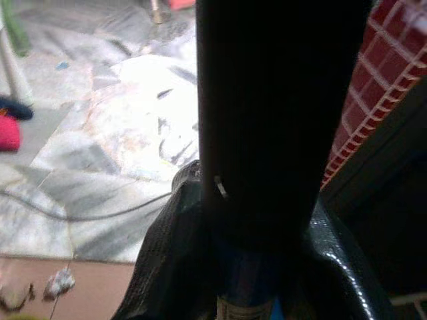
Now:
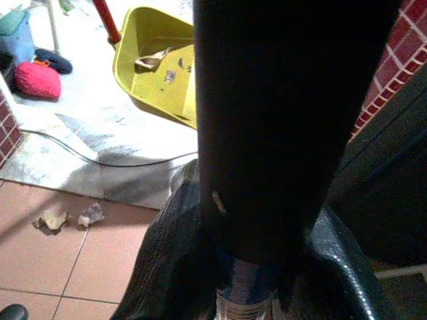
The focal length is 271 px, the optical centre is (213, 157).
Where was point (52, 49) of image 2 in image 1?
[9, 95]
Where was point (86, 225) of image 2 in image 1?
[54, 294]
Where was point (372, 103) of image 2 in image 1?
[344, 147]
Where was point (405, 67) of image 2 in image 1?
[373, 113]
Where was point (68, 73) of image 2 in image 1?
[28, 119]
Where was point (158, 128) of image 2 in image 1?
[130, 170]
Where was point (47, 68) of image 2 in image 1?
[4, 117]
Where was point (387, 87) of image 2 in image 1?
[356, 132]
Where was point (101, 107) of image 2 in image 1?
[67, 154]
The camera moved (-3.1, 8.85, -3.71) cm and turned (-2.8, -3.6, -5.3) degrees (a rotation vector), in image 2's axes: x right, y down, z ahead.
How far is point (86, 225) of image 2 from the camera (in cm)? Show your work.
In image 1: (54, 294)
Lens distortion: small
Corrected for the turn = (54, 294) rotated by (2.8, 3.6, 5.3) degrees = (69, 260)
Parallax in y = 260 - 225 = 35 px
Pixels from centre = 260 - 157 = 103 px
Depth = (focal length * move down - pixels from centre * move ahead) / parallax = (271 * 8.85 - 103 * (-3.71)) / 35 = (2398.35 - (-382.13)) / 35 = 2780.48 / 35 = 79.4 cm
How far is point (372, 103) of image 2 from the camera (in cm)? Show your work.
In image 1: (344, 147)
Lens distortion: small
Corrected for the turn = (344, 147) rotated by (2.8, 3.6, 5.3) degrees = (367, 147)
Parallax in y = 147 - 103 = 44 px
Pixels from centre = 147 - 157 = -10 px
Depth = (focal length * move down - pixels from centre * move ahead) / parallax = (271 * 8.85 - (-10) * (-3.71)) / 44 = (2398.35 - 37.1) / 44 = 2361.25 / 44 = 53.7 cm
